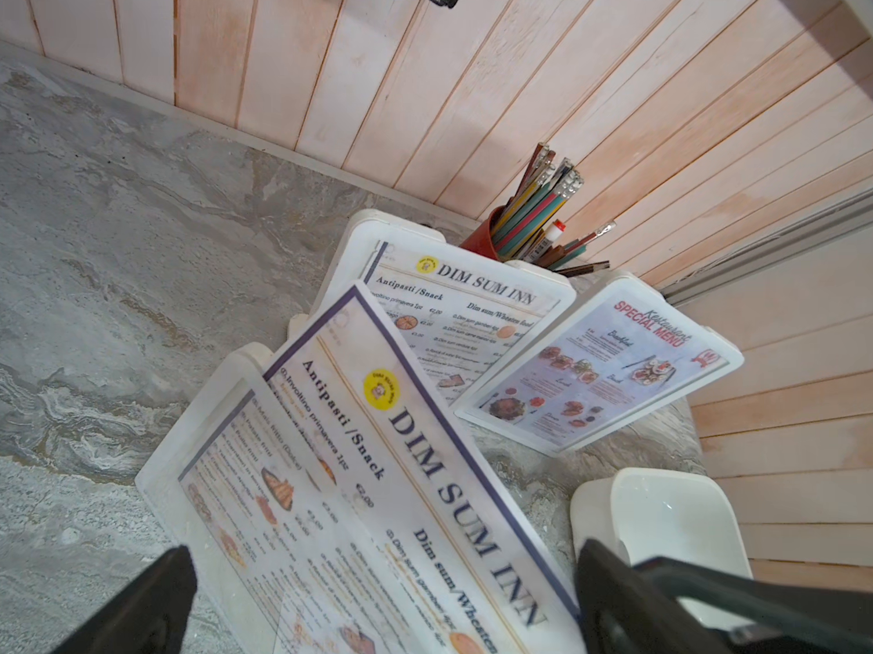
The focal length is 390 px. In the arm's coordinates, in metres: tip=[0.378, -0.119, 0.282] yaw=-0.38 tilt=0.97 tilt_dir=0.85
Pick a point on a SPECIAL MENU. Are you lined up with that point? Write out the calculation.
SPECIAL MENU: pixel (602, 367)
Spot straight below the gripper: (239, 537)
Offset right in the image ≈ 0.288 m
Offset up in the image ≈ 0.133 m
Image right, in the arm's axes = (cos(yaw), sin(yaw)) = (cos(-0.38), sin(-0.38)) = (0.929, -0.371)
Image up, in the arm's axes = (-sin(yaw), cos(yaw)) = (0.371, 0.929)
Move = offset right × image right + offset up × image up = 0.288 × (0.929, -0.371) + 0.133 × (0.371, 0.929) = (0.317, 0.017) m
New position = tip + move = (0.378, -0.119) + (0.317, 0.017) = (0.695, -0.102) m
Length of the move = √(0.317² + 0.017²) = 0.317 m
Lined up (within 0.02 m)? 0.317 ≥ 0.02, so no
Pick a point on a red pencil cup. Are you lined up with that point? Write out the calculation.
Red pencil cup: pixel (492, 229)
Spot straight below the gripper: (239, 537)
Offset right in the image ≈ 0.202 m
Offset up in the image ≈ 0.274 m
Image right, in the arm's axes = (cos(yaw), sin(yaw)) = (cos(-0.38), sin(-0.38)) = (0.929, -0.371)
Image up, in the arm's axes = (-sin(yaw), cos(yaw)) = (0.371, 0.929)
Move = offset right × image right + offset up × image up = 0.202 × (0.929, -0.371) + 0.274 × (0.371, 0.929) = (0.289, 0.180) m
New position = tip + move = (0.378, -0.119) + (0.289, 0.180) = (0.667, 0.061) m
Length of the move = √(0.289² + 0.180²) = 0.340 m
Lined up (within 0.02 m)? 0.340 ≥ 0.02, so no
